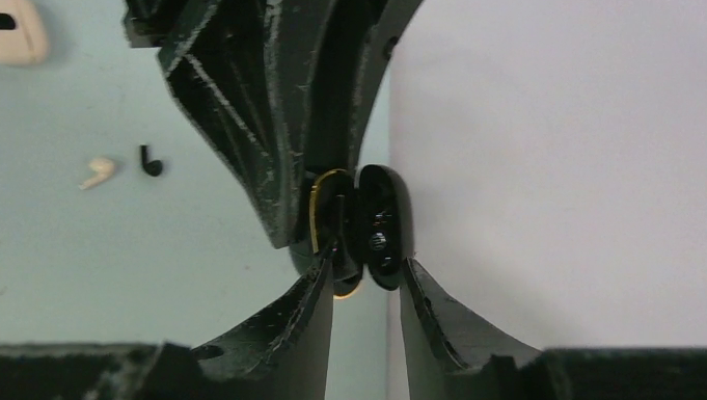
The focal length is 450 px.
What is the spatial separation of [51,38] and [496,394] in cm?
45.1

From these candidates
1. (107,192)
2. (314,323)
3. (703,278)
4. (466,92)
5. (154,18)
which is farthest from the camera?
(466,92)

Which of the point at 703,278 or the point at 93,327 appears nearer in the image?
the point at 93,327

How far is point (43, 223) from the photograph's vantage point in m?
0.356

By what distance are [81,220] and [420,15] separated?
0.571 m

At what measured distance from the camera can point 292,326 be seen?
0.287ft

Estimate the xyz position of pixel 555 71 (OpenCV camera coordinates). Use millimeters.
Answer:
(256, -162, 558)

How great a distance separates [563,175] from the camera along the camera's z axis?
1.747ft

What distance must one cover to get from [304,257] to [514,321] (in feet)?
1.461

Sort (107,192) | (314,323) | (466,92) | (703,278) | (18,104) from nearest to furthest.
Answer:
(314,323) < (18,104) < (107,192) < (703,278) < (466,92)

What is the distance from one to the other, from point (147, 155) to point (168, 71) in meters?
0.282

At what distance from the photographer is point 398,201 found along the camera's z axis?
17.3 centimetres

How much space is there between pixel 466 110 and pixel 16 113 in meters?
0.512

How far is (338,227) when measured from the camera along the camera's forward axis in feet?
0.548

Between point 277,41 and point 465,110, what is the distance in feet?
1.783

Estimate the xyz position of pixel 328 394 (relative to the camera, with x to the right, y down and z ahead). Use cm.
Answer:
(-3.1, 24.4, 55.2)

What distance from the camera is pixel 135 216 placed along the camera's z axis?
40.8 cm

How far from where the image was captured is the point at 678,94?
0.461 meters

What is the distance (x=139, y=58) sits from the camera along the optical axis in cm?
43.0

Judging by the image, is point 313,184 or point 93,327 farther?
point 93,327

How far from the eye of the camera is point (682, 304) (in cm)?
43.2

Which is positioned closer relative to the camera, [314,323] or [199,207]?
[314,323]

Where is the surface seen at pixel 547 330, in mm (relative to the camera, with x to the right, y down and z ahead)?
(232, 156, 517)
